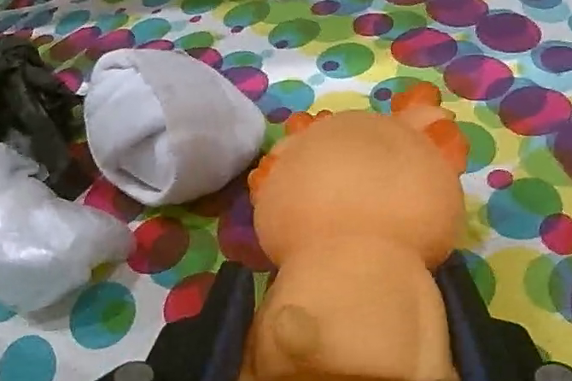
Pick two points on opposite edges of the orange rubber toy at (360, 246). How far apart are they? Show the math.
True size ≈ 4.4 cm
Edges: (261, 243), (453, 250)
Size in pixels = √((453 − 261)² + (250 − 243)²) = 192 px
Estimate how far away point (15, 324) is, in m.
0.149
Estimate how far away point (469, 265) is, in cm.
14.9
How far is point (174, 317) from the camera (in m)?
0.148
